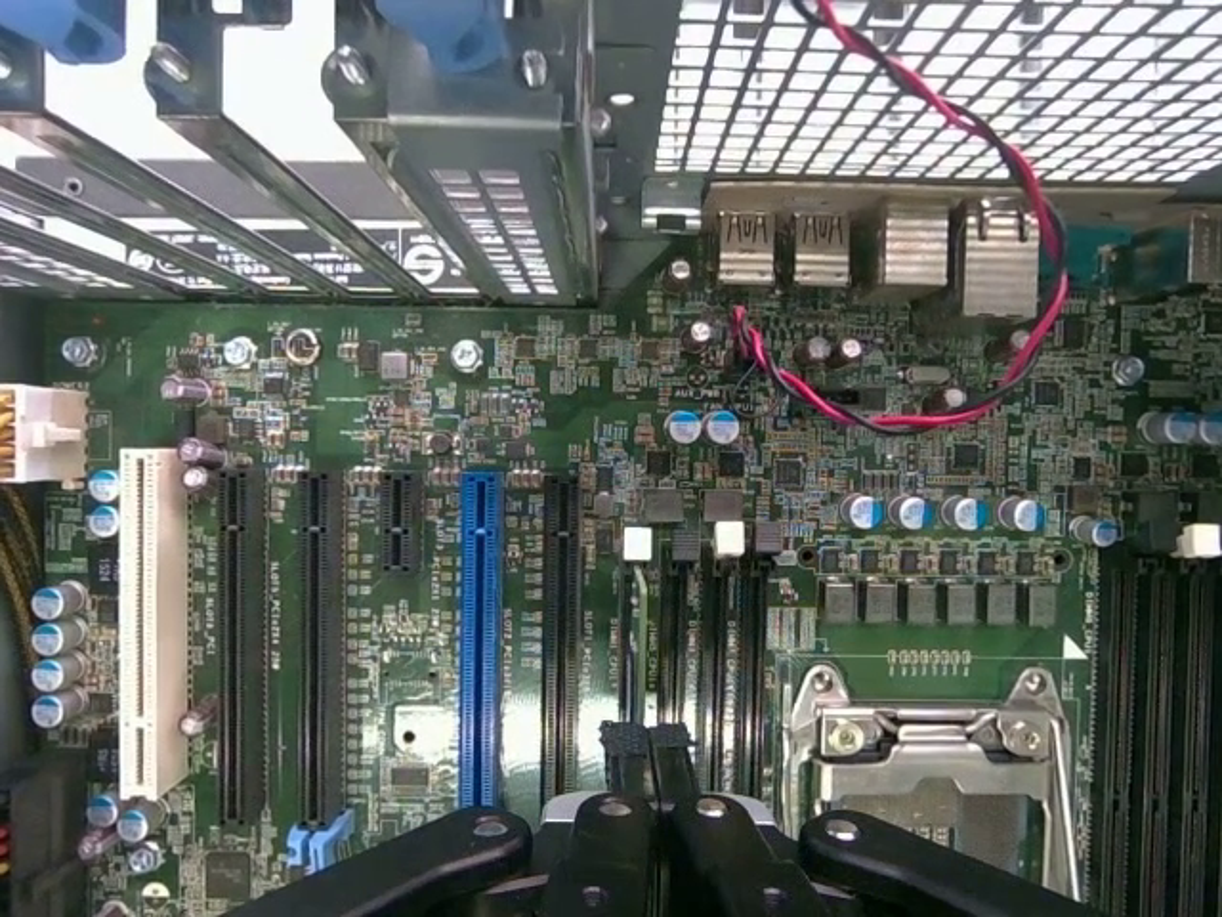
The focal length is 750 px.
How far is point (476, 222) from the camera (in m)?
0.123
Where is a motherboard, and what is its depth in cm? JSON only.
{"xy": [388, 549], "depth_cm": 18.8}
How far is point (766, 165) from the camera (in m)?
0.150
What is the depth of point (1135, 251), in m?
0.185
